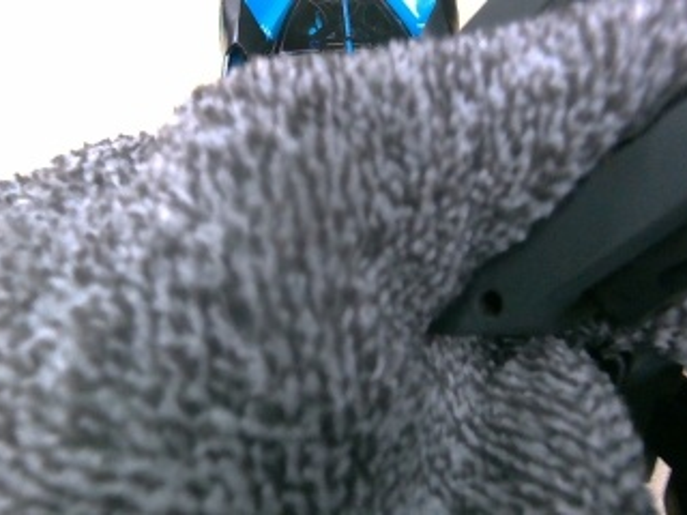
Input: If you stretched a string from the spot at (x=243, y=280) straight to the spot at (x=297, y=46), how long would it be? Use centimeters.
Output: 9.1
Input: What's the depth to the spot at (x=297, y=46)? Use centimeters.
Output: 11.4
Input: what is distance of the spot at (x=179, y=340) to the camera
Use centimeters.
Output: 3.8
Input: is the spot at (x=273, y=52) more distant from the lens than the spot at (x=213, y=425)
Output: yes
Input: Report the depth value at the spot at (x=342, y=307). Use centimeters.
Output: 4.3
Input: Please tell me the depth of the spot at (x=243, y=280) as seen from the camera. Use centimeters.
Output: 4.0
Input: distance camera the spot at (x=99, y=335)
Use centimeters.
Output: 3.4
